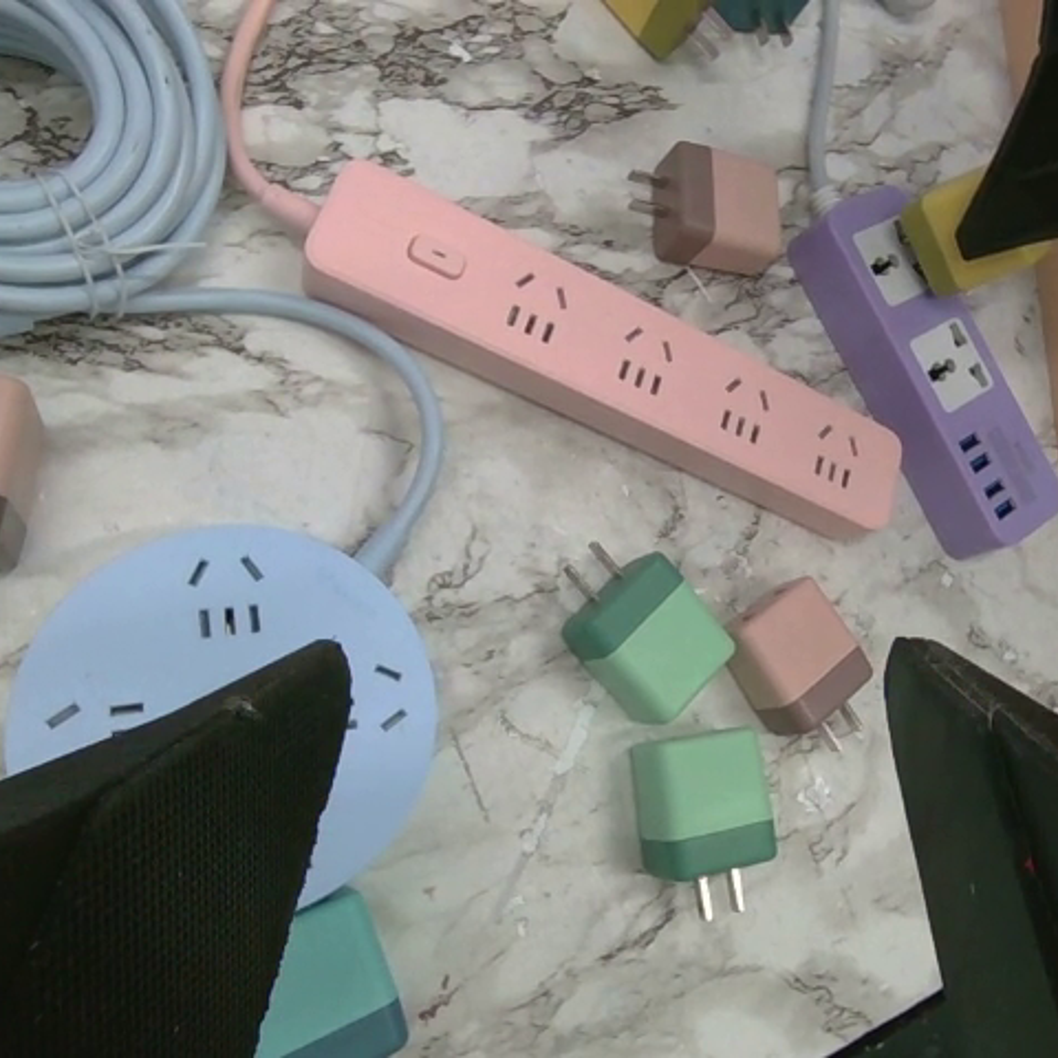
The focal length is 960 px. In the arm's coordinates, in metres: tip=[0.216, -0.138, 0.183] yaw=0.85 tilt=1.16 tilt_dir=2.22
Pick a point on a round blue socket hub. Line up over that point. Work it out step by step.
Round blue socket hub: at (223, 596)
Where the gripper would land: (422, 713)
Error right in the image ~ -0.056 m
Error up in the image ~ 0.029 m
Image right, in the arm's axes = (cos(yaw), sin(yaw)) = (cos(0.85), sin(0.85)) = (0.660, 0.751)
Image up, in the arm's axes = (-sin(yaw), cos(yaw)) = (-0.751, 0.660)
Move = error right * image right + error up * image up = -0.056 * (0.660, 0.751) + 0.029 * (-0.751, 0.660) = (-0.059, -0.023) m
Goal = tip + move = (0.216, -0.138) + (-0.059, -0.023) = (0.157, -0.161) m
Length of the move = sqrt((-0.059)**2 + (-0.023)**2) = 0.063 m
Already lined up (within 0.02 m)? 0.063 >= 0.02, so no
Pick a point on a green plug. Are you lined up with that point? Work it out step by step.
Green plug: at (704, 792)
Where the gripper would land: (422, 713)
Error right in the image ~ 0.095 m
Error up in the image ~ -0.023 m
Image right, in the arm's axes = (cos(yaw), sin(yaw)) = (cos(0.85), sin(0.85)) = (0.660, 0.751)
Image up, in the arm's axes = (-sin(yaw), cos(yaw)) = (-0.751, 0.660)
Move = error right * image right + error up * image up = 0.095 * (0.660, 0.751) + (-0.023) * (-0.751, 0.660) = (0.080, 0.056) m
Goal = tip + move = (0.216, -0.138) + (0.080, 0.056) = (0.296, -0.082) m
Length of the move = sqrt(0.080**2 + 0.056**2) = 0.098 m
Lined up (within 0.02 m)? 0.098 >= 0.02, so no
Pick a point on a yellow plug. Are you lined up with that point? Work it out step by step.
Yellow plug: at (937, 210)
Where the gripper would land: (422, 713)
Error right in the image ~ 0.182 m
Error up in the image ~ 0.196 m
Image right, in the arm's axes = (cos(yaw), sin(yaw)) = (cos(0.85), sin(0.85)) = (0.660, 0.751)
Image up, in the arm's axes = (-sin(yaw), cos(yaw)) = (-0.751, 0.660)
Move = error right * image right + error up * image up = 0.182 * (0.660, 0.751) + 0.196 * (-0.751, 0.660) = (-0.027, 0.266) m
Goal = tip + move = (0.216, -0.138) + (-0.027, 0.266) = (0.189, 0.128) m
Length of the move = sqrt((-0.027)**2 + 0.266**2) = 0.267 m
Lined up (within 0.02 m)? 0.267 >= 0.02, so no
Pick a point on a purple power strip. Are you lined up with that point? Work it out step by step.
Purple power strip: at (904, 336)
Where the gripper would land: (422, 713)
Error right in the image ~ 0.185 m
Error up in the image ~ 0.156 m
Image right, in the arm's axes = (cos(yaw), sin(yaw)) = (cos(0.85), sin(0.85)) = (0.660, 0.751)
Image up, in the arm's axes = (-sin(yaw), cos(yaw)) = (-0.751, 0.660)
Move = error right * image right + error up * image up = 0.185 * (0.660, 0.751) + 0.156 * (-0.751, 0.660) = (0.005, 0.242) m
Goal = tip + move = (0.216, -0.138) + (0.005, 0.242) = (0.221, 0.104) m
Length of the move = sqrt(0.005**2 + 0.242**2) = 0.242 m
Lined up (within 0.02 m)? 0.242 >= 0.02, so no
